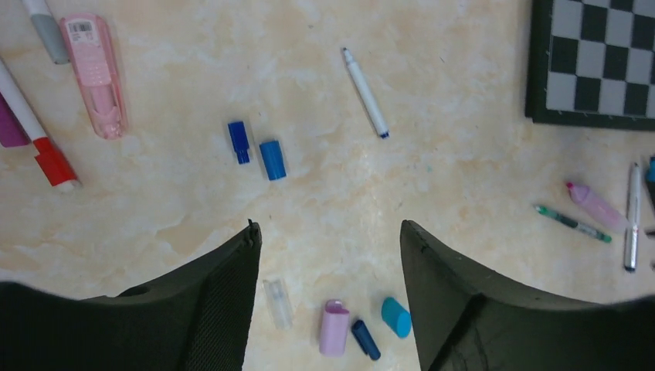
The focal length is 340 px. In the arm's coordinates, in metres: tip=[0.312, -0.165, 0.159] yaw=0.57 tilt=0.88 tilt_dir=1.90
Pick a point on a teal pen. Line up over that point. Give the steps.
Teal pen: at (588, 229)
Going straight down, the gripper lands at: (286, 204)
Gap right in the image ≈ 0.341 m
Gap up in the image ≈ -0.035 m
Image right, in the arm's axes = (cos(yaw), sin(yaw)) = (cos(0.57), sin(0.57)) = (0.842, 0.540)
Image up, in the arm's axes = (-sin(yaw), cos(yaw)) = (-0.540, 0.842)
Move = gap right * image right + gap up * image up = 0.341 * (0.842, 0.540) + (-0.035) * (-0.540, 0.842) = (0.306, 0.155) m
Target = tip + move = (0.312, -0.165) + (0.306, 0.155) = (0.618, -0.010) m
Length of the move = sqrt(0.306^2 + 0.155^2) = 0.343 m
Lined up before moving (within 0.02 m)? 0.343 >= 0.02, so no
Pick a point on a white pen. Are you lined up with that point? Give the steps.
White pen: at (376, 116)
Going straight down, the gripper lands at: (286, 204)
Gap right in the image ≈ 0.078 m
Gap up in the image ≈ 0.077 m
Image right, in the arm's axes = (cos(yaw), sin(yaw)) = (cos(0.57), sin(0.57)) = (0.842, 0.540)
Image up, in the arm's axes = (-sin(yaw), cos(yaw)) = (-0.540, 0.842)
Move = gap right * image right + gap up * image up = 0.078 * (0.842, 0.540) + 0.077 * (-0.540, 0.842) = (0.024, 0.107) m
Target = tip + move = (0.312, -0.165) + (0.024, 0.107) = (0.336, -0.058) m
Length of the move = sqrt(0.024^2 + 0.107^2) = 0.110 m
Lined up (within 0.02 m)? 0.110 >= 0.02, so no
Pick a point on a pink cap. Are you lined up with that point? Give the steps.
Pink cap: at (335, 325)
Going straight down, the gripper lands at: (286, 204)
Gap right in the image ≈ 0.041 m
Gap up in the image ≈ -0.105 m
Image right, in the arm's axes = (cos(yaw), sin(yaw)) = (cos(0.57), sin(0.57)) = (0.842, 0.540)
Image up, in the arm's axes = (-sin(yaw), cos(yaw)) = (-0.540, 0.842)
Move = gap right * image right + gap up * image up = 0.041 * (0.842, 0.540) + (-0.105) * (-0.540, 0.842) = (0.091, -0.066) m
Target = tip + move = (0.312, -0.165) + (0.091, -0.066) = (0.403, -0.231) m
Length of the move = sqrt(0.091^2 + (-0.066)^2) = 0.112 m
Lined up (within 0.02 m)? 0.112 >= 0.02, so no
